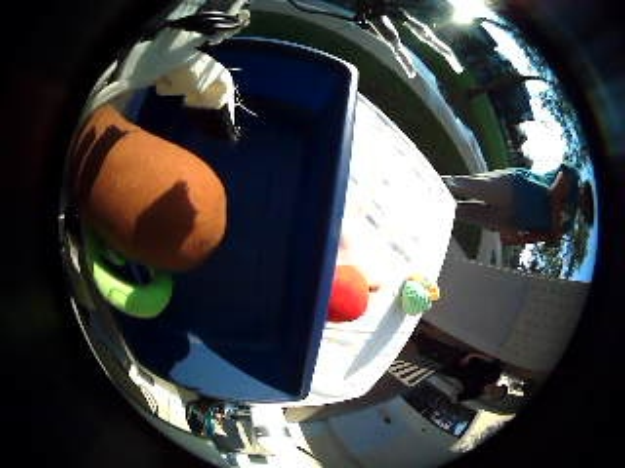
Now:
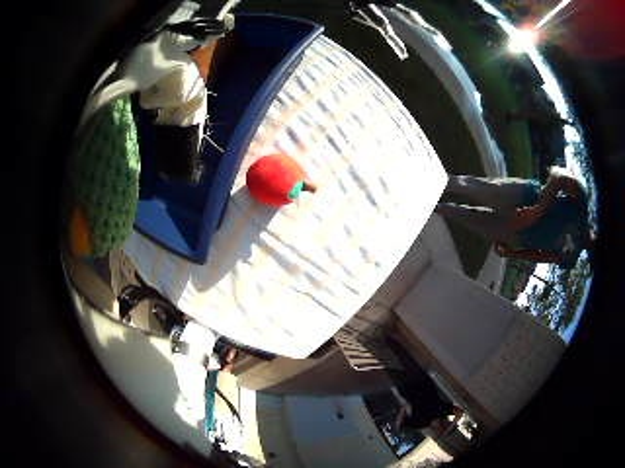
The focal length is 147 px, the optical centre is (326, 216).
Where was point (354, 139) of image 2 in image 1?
[386, 206]
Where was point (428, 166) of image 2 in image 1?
[442, 201]
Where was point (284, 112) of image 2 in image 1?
hidden
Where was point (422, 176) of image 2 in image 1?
[440, 213]
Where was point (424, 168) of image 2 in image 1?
[440, 205]
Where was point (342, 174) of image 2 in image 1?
[384, 249]
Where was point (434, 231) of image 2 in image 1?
hidden
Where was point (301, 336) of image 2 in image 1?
[363, 378]
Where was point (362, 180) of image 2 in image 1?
[399, 247]
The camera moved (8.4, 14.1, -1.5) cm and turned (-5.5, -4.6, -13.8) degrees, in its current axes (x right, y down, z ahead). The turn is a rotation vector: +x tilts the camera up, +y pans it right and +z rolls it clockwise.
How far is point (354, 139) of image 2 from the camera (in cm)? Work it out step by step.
Match in image 1: (386, 206)
Lens distortion: too large to triangulate
Depth by eye ≈ 26.2 cm
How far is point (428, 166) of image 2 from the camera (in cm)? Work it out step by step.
Match in image 1: (442, 201)
Lens distortion: too large to triangulate
Depth by eye ≈ 32.6 cm
